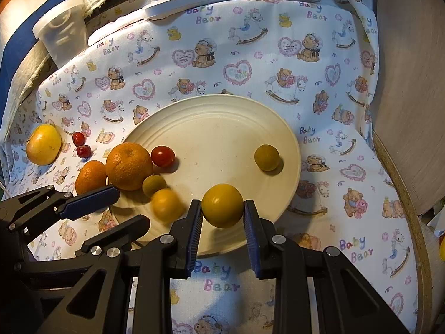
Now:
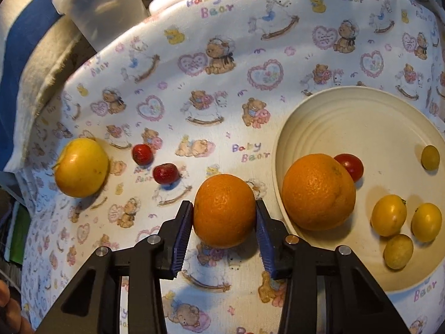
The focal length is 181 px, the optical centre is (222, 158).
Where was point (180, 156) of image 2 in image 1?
[97, 142]
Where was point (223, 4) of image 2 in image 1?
[113, 46]
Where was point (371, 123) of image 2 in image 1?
[219, 125]
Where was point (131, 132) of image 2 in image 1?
[75, 123]
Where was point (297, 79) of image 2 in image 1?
[165, 91]
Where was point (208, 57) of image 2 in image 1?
[110, 79]
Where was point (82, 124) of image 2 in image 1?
[48, 114]
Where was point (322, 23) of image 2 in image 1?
[178, 47]
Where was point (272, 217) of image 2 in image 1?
hidden
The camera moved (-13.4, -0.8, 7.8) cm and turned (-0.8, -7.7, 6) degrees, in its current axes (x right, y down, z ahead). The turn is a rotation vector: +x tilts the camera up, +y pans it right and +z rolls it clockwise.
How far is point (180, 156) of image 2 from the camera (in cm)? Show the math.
Match in image 1: (97, 142)
Lens distortion: too large to triangulate
Estimated depth ≈ 20.7 cm
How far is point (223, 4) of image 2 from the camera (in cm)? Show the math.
Match in image 1: (113, 46)
Lens distortion: too large to triangulate
Estimated depth ≈ 10.9 cm
